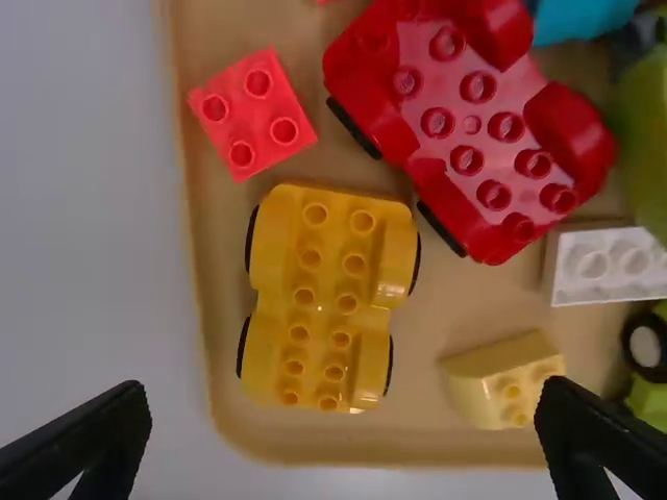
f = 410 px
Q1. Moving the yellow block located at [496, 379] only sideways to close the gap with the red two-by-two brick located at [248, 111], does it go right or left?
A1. left

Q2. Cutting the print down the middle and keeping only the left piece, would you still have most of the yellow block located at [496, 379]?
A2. no

